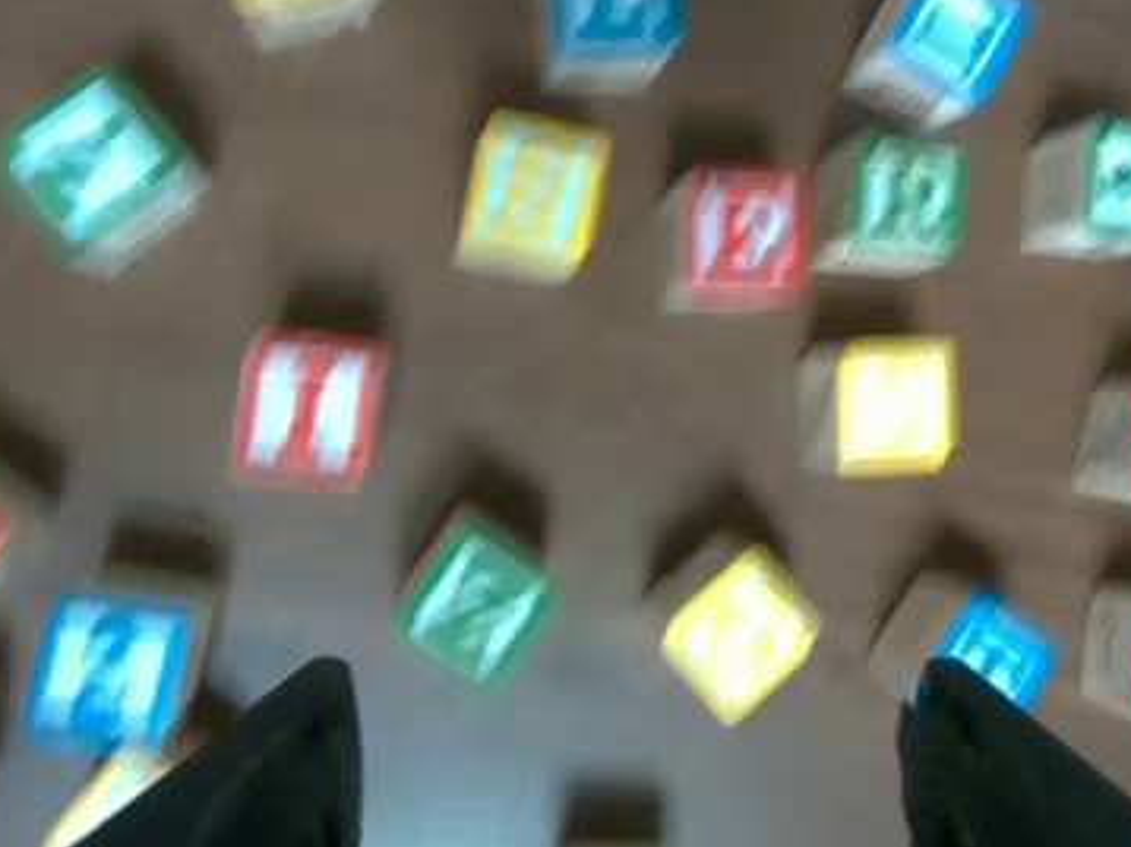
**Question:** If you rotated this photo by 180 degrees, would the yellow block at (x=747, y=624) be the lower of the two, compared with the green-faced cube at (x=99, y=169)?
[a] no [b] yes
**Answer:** [a] no

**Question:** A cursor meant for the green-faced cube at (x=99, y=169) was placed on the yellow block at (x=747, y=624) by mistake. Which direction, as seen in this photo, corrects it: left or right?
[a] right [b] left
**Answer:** [b] left

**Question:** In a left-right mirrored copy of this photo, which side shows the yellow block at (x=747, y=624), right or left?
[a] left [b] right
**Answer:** [a] left

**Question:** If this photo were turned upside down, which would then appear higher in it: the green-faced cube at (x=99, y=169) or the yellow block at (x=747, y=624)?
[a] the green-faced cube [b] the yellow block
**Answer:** [b] the yellow block

